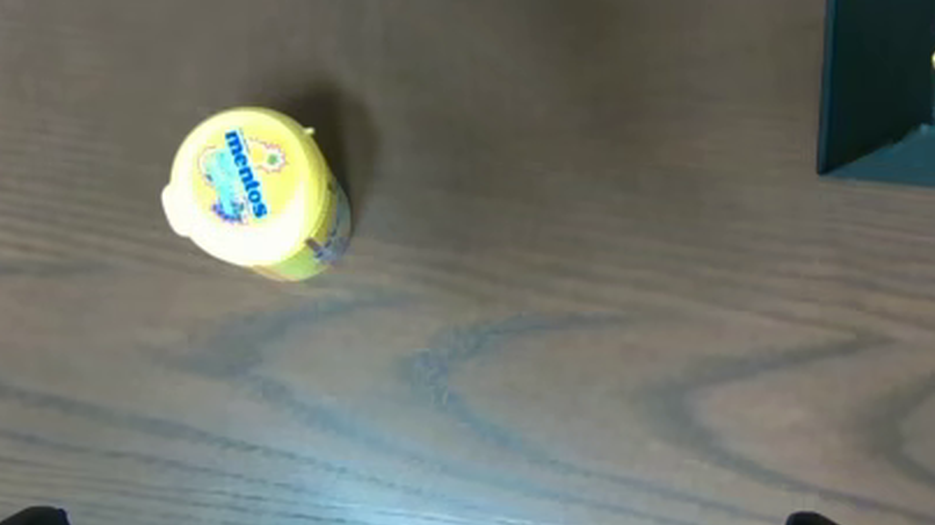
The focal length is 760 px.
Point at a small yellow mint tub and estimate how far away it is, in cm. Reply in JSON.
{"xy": [254, 193], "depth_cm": 26.2}
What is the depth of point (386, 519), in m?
0.340
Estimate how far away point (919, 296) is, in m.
0.339
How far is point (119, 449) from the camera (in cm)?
34.8
